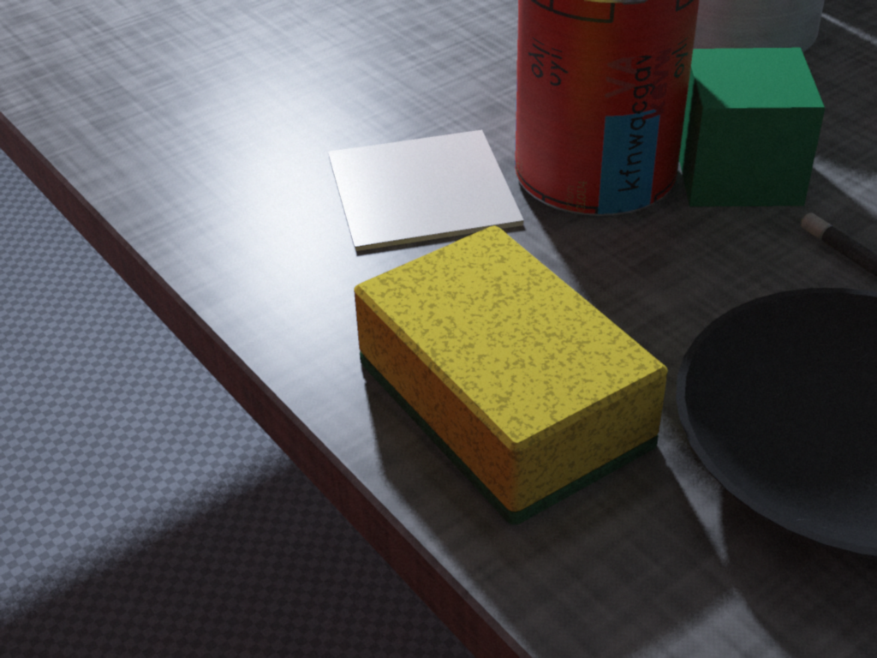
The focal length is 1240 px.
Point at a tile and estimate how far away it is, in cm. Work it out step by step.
Pixel: (422, 189)
Opposite edges: (342, 201), (502, 176)
Size in the image = √((502 - 342)² + (201 - 176)²) = 162 px
Real size ≈ 7.5 cm
Depth = focal length × real size / size in the image = 1240 × 7.5 / 162 = 57.4 cm
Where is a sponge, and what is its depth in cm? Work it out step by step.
Pixel: (509, 371)
Opposite edges: (415, 259), (612, 472)
Size in the image = √((612 - 415)² + (472 - 259)²) = 290 px
Real size ≈ 10.7 cm
Depth = focal length × real size / size in the image = 1240 × 10.7 / 290 = 45.8 cm
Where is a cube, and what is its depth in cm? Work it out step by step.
Pixel: (749, 128)
Opposite edges: (752, 48), (752, 206)
Size in the image = 206 - 48 = 158 px
Real size ≈ 7.0 cm
Depth = focal length × real size / size in the image = 1240 × 7.0 / 158 = 54.9 cm
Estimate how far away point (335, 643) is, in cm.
128.5
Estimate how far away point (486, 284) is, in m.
0.453
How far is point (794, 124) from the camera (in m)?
0.522
